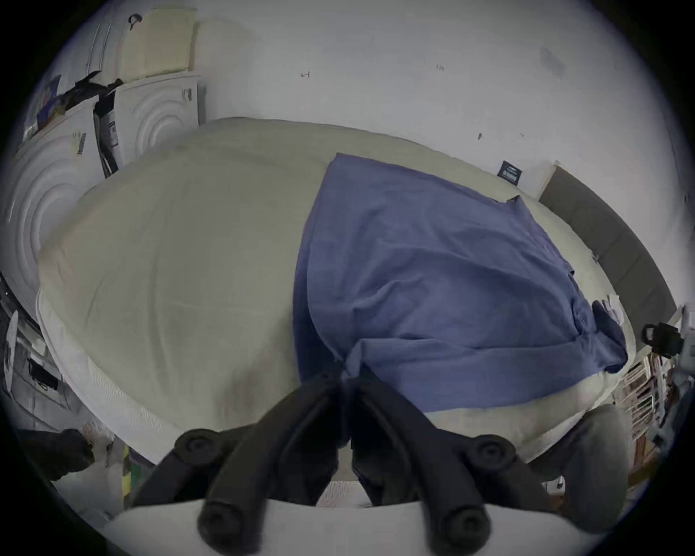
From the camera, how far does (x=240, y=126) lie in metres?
0.611

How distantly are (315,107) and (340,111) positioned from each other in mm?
131

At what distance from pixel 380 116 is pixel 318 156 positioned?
2.424 ft

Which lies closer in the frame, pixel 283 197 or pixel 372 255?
pixel 372 255

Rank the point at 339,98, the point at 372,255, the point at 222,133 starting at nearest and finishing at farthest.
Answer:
1. the point at 372,255
2. the point at 222,133
3. the point at 339,98

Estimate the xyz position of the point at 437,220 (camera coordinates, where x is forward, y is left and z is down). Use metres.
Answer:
(0.274, -0.130, -0.085)

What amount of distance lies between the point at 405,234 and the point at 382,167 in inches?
7.75

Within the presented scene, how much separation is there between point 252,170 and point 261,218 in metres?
0.156

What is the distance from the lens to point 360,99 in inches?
30.02

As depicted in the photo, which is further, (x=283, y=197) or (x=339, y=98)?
(x=339, y=98)

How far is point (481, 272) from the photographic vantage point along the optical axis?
0.734 feet

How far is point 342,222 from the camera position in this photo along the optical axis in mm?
236

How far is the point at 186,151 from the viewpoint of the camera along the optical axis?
0.377m

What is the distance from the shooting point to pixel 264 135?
0.499 meters

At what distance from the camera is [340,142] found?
1.754 feet

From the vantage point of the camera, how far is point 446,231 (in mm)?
263

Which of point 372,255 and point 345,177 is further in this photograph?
point 345,177

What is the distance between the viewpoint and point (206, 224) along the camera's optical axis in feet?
0.662

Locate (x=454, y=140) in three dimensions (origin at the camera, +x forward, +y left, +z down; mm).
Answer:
(851, -579, -752)

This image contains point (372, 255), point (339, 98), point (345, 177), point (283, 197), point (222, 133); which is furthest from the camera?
point (339, 98)

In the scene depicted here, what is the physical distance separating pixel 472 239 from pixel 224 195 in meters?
0.366

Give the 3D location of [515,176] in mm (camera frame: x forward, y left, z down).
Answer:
(908, -1058, -649)

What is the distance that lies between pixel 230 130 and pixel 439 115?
3.220 ft
